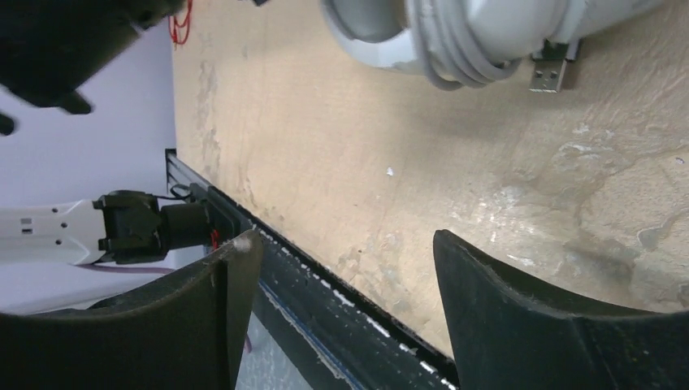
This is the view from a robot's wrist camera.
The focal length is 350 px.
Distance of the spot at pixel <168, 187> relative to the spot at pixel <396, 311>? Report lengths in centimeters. 65.4 centimeters
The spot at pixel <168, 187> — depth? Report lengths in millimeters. 735 millimeters
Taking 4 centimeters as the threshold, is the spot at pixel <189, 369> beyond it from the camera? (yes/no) yes
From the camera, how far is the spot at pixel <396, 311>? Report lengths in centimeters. 23.9 centimeters
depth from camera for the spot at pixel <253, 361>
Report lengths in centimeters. 44.9 centimeters
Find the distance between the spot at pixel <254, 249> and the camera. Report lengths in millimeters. 137 millimeters
